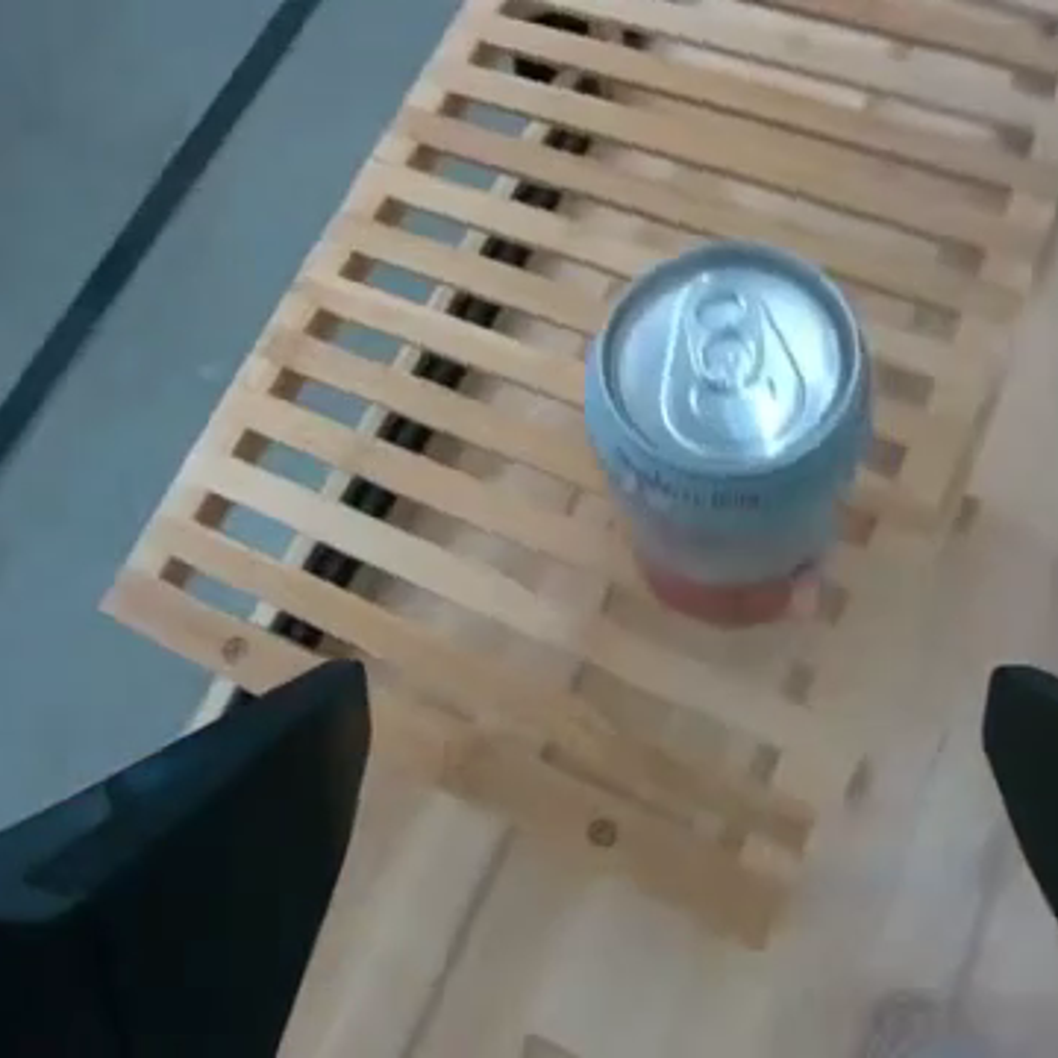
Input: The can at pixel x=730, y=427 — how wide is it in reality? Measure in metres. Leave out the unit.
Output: 0.059
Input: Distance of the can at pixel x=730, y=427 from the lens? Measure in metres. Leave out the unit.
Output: 0.194
